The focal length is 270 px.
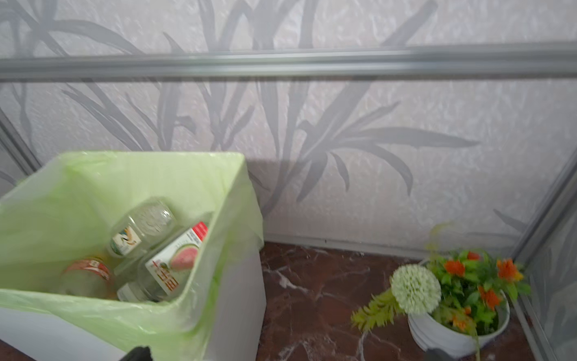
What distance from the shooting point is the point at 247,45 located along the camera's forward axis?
47.9 centimetres

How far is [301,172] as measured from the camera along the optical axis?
0.596 metres

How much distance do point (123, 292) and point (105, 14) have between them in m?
0.446

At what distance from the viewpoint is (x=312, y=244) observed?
0.653 meters

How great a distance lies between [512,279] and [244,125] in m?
0.482

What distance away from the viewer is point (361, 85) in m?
0.476

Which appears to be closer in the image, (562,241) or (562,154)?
(562,154)

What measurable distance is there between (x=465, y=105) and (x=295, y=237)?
0.423 metres

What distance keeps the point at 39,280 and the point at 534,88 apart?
0.745 metres

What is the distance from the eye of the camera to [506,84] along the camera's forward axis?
0.429 metres

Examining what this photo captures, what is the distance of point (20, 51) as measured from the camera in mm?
567

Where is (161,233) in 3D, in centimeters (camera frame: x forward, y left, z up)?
(39.3, 18.7, -7.3)

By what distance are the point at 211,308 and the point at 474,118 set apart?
48.1cm

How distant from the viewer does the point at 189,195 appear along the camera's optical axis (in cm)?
41.6

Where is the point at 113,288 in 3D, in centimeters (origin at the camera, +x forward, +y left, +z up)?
(38.2, 25.4, -14.7)

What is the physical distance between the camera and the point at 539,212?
1.698 feet

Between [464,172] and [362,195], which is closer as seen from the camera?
[464,172]

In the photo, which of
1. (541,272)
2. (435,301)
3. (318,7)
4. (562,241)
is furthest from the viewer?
(541,272)

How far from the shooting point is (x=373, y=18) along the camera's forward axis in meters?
0.421

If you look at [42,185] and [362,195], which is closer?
[42,185]

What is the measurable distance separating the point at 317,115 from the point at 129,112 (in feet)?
1.323

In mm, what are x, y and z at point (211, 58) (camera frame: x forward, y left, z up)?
(461, 127, 184)

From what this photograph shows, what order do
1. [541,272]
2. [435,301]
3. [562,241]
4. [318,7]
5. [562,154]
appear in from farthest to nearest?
[541,272], [562,241], [562,154], [318,7], [435,301]
